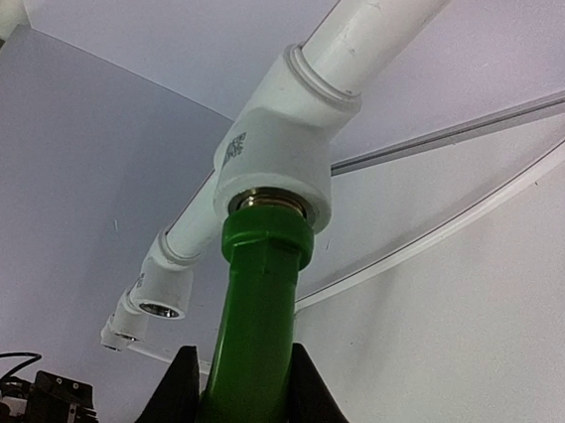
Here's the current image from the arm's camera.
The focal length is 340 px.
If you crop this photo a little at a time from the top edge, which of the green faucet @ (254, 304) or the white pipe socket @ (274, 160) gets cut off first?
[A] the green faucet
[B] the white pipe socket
B
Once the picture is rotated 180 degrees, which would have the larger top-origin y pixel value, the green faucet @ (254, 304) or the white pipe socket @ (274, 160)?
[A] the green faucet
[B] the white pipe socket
B
